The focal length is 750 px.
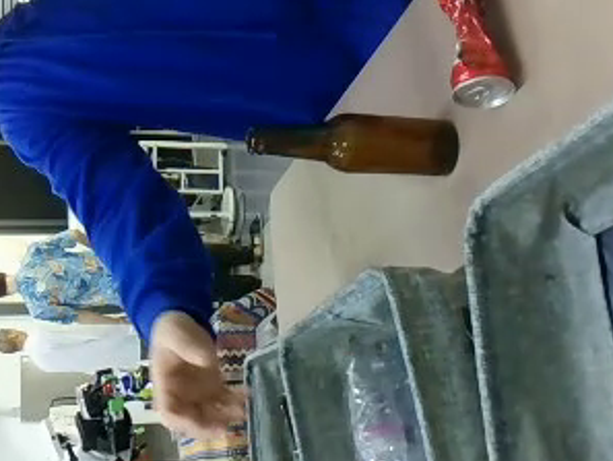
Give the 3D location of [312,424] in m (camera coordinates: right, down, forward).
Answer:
(0.008, 0.212, 0.797)

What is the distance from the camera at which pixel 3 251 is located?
609.6cm

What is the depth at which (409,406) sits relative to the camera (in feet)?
2.395

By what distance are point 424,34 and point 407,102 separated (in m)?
0.079

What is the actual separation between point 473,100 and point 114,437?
83.2 cm

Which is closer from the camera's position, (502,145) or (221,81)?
(502,145)

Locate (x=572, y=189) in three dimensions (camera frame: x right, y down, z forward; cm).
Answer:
(17.5, -2.9, 46.8)

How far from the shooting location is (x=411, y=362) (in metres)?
0.548

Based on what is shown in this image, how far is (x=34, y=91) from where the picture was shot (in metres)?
0.926

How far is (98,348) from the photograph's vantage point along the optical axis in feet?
15.356

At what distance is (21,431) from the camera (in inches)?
226.03

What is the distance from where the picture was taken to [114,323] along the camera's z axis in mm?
4584

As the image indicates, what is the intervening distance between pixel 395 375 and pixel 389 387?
0.015 metres

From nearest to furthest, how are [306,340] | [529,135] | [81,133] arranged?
[529,135] < [306,340] < [81,133]

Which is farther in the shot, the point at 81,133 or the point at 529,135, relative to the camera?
the point at 81,133

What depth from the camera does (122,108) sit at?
3.162 ft

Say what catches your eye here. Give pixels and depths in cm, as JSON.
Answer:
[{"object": "red can", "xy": [471, 34], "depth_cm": 58.3}, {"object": "Can basket", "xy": [537, 352], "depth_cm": 48.2}]

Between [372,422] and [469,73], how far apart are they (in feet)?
1.228
